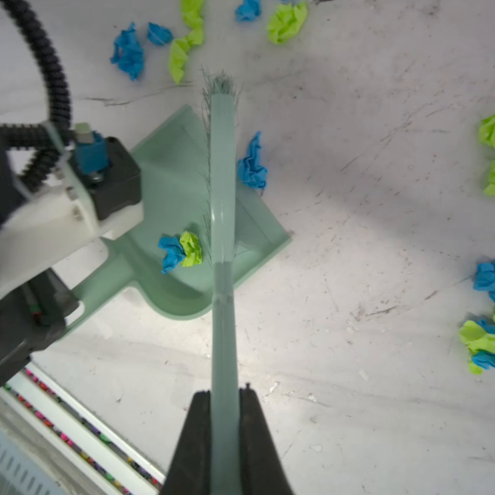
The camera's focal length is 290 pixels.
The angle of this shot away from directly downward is 8 deg.
